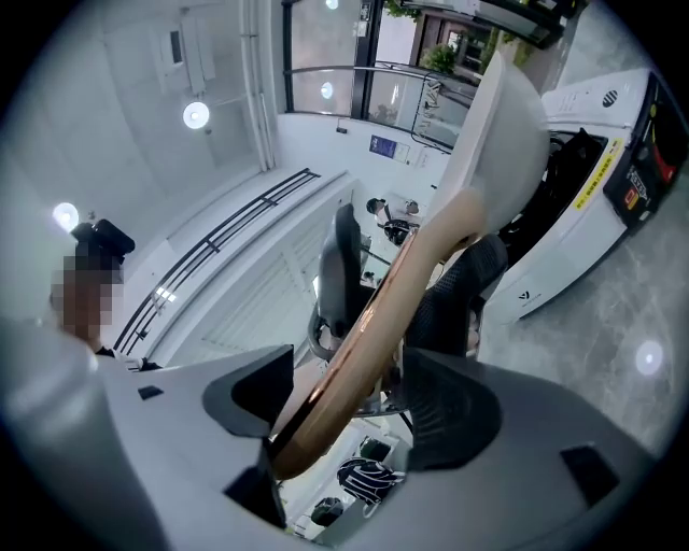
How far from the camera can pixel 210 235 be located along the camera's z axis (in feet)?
6.788

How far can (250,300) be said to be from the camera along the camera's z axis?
90.81 inches

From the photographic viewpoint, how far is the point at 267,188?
2.898 meters

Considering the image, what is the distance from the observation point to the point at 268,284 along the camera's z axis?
2.561m

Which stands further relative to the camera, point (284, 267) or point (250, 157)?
point (250, 157)

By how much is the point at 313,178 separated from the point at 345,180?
0.757 meters

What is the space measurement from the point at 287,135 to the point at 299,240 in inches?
93.77

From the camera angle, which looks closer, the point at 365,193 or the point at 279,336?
the point at 365,193

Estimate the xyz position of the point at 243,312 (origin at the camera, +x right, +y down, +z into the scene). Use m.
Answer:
(-1.602, 0.657, 2.283)

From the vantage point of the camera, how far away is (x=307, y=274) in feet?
11.901

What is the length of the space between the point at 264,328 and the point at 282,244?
2016 millimetres

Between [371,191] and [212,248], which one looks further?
[371,191]

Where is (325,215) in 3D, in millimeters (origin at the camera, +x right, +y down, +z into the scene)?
(-386, -1088, 3081)

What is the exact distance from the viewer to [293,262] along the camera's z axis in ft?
9.111

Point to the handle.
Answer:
(398, 290)

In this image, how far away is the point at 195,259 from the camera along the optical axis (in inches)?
72.53

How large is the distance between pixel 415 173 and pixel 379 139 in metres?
0.768

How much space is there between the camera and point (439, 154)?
1793mm
